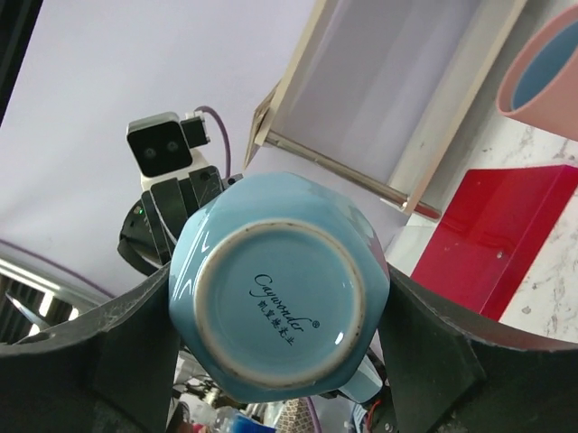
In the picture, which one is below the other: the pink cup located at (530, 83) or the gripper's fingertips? The gripper's fingertips appear below the pink cup located at (530, 83) in the picture.
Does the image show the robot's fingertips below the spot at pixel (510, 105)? Yes.
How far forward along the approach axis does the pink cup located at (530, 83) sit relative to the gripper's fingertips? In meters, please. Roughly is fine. Around 0.20 meters to go.
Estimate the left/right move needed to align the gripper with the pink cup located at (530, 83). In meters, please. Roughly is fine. 0.21 meters right.
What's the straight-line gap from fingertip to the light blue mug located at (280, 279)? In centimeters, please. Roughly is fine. About 5 centimeters.
